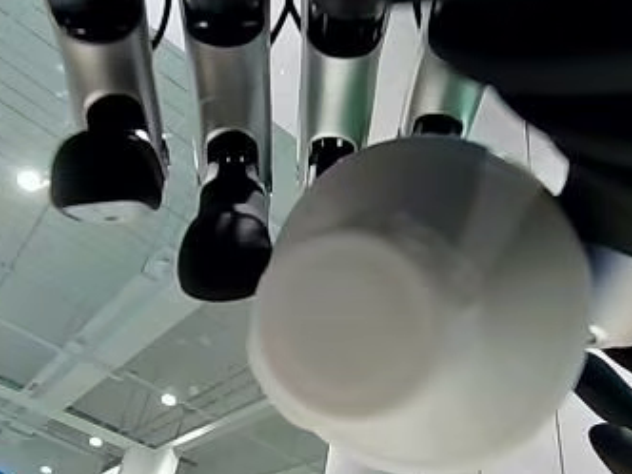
Tell me if pixel (80, 117) is nearer to the camera than 22 centimeters. Format: JSON
Answer: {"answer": true}
Tell me if pixel (583, 324) is nearer to the camera than 17 centimeters. Format: JSON
Answer: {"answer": true}
Tell me if pixel (509, 191) is nearer to the camera than 6 centimeters. Format: JSON
Answer: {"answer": false}
Tell me if pixel (516, 227) is nearer to the camera than 20 centimeters. Format: JSON
Answer: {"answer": true}
Tell me if pixel (238, 79) is nearer to the camera than 8 centimeters. Format: JSON
Answer: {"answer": false}
Tell me if pixel (362, 429) is nearer to the camera than 6 centimeters. Format: JSON
Answer: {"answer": false}
From this vantage point, how far off is pixel (248, 433)? Report lengths in cm. Format: JSON
Answer: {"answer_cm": 59.1}
how far is it pixel (238, 79) to pixel (248, 433)
Report lengths in cm. Format: JSON
Answer: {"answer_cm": 51.9}
